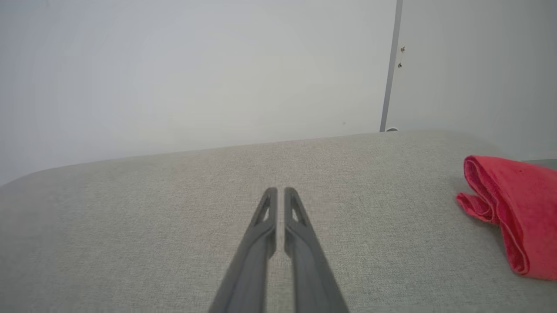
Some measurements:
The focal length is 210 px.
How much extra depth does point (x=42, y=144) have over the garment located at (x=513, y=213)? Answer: I'd say 416 millimeters.
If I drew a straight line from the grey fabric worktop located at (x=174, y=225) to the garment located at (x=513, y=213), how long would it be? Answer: They're about 348 millimeters apart.
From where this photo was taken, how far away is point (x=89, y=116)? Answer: About 558 millimeters from the camera.
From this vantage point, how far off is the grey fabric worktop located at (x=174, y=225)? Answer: Approximately 266 millimeters.
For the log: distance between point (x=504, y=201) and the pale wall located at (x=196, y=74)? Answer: Around 589 millimeters, point to point.
